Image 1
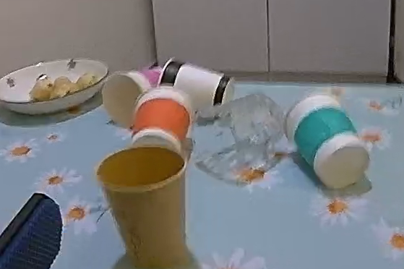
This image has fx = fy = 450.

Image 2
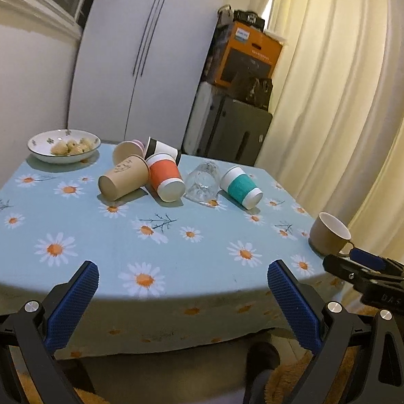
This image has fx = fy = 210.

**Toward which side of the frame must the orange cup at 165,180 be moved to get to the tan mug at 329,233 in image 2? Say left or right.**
Right.

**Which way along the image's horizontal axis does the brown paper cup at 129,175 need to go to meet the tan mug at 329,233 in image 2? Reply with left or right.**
Right.

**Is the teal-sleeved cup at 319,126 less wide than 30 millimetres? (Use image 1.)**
No.

